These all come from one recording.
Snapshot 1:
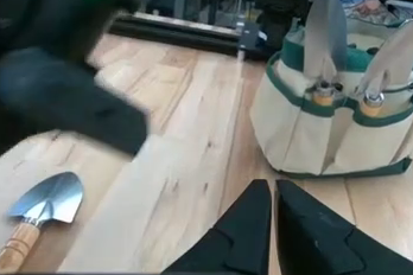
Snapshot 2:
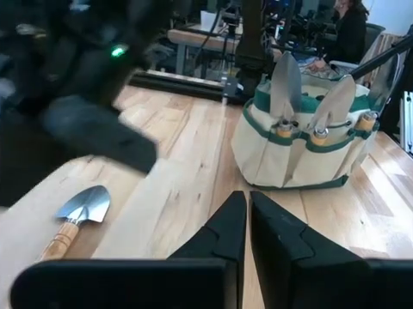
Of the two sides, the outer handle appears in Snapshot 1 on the left.
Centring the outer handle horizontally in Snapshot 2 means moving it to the right.
